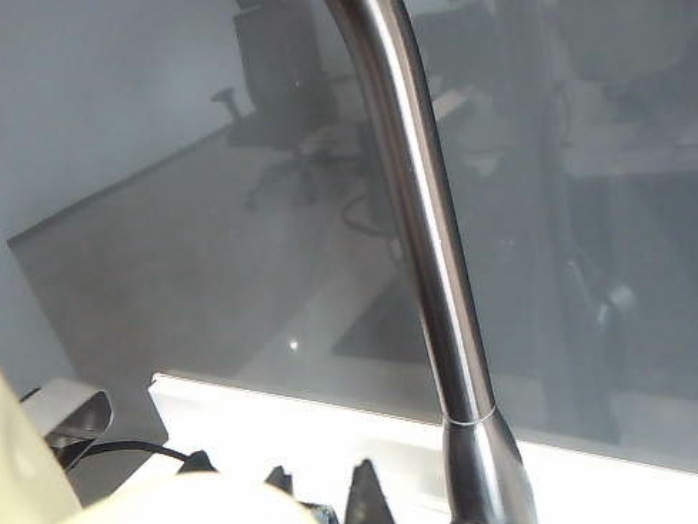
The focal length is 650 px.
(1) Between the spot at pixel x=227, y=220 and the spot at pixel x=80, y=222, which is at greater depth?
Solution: The spot at pixel x=80, y=222
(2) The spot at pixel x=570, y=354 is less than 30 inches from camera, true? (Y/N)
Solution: Y
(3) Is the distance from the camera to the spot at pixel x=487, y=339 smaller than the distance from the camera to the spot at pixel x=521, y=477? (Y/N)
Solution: N
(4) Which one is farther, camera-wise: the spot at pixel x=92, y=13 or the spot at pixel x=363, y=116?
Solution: The spot at pixel x=92, y=13
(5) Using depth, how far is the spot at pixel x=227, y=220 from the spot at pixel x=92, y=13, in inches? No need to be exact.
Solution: 5 inches
